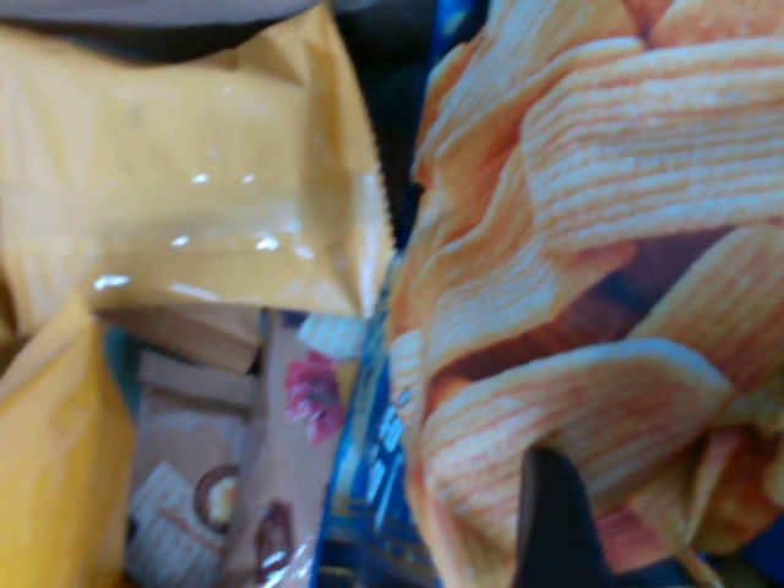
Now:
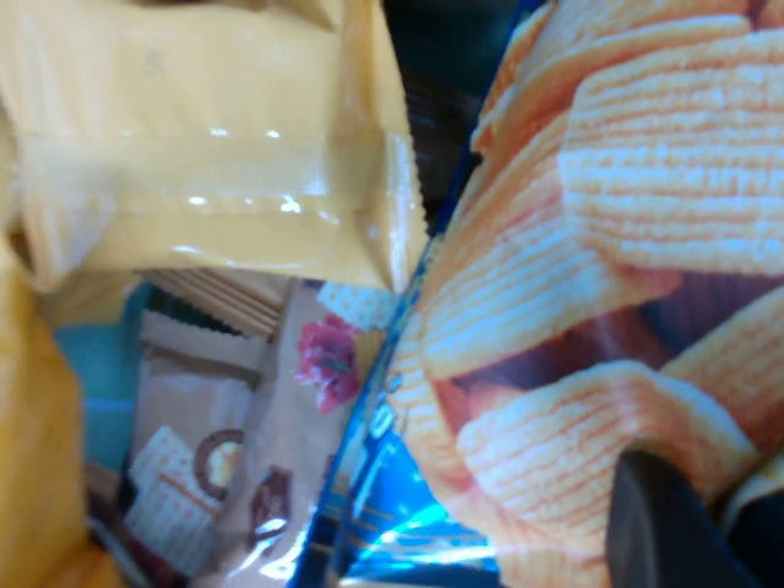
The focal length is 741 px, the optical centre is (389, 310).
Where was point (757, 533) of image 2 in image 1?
on the gripper
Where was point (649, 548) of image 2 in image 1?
on the gripper
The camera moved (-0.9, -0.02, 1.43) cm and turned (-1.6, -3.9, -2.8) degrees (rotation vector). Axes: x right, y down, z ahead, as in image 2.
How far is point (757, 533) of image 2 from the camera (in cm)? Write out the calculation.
In image 1: it moves with the camera, so can't triangulate
Depth by eye ~ 10.0 cm
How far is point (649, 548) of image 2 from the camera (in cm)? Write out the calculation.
In image 1: it moves with the camera, so can't triangulate
Depth by eye ~ 9.0 cm
